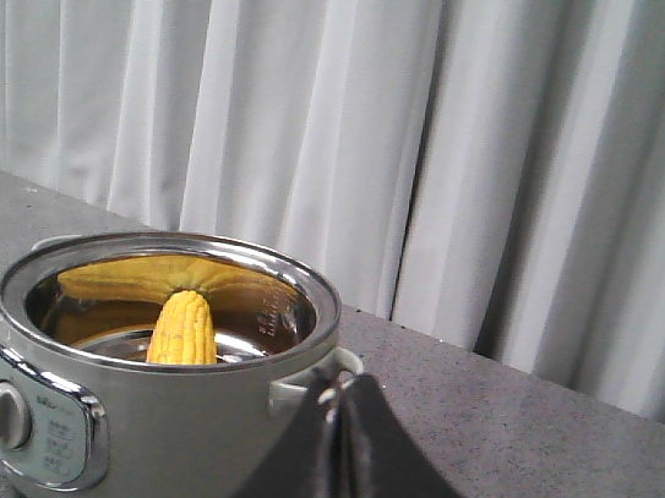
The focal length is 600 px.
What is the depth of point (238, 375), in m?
0.348
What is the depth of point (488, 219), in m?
0.702
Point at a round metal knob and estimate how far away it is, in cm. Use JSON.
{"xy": [4, 417], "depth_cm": 34.4}
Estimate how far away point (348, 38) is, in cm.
72.3
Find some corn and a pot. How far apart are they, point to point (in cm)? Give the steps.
Corn: pixel (184, 338), depth ≈ 44.9 cm
Pot: pixel (120, 442), depth ≈ 34.0 cm
Offset across the image ≈ 4.3 cm
Depth offset = 44.9 − 34.0 = 10.9 cm
Distance = √(offset across the image² + depth offset²) = √(4.3² + 10.9²) = 11.7 cm
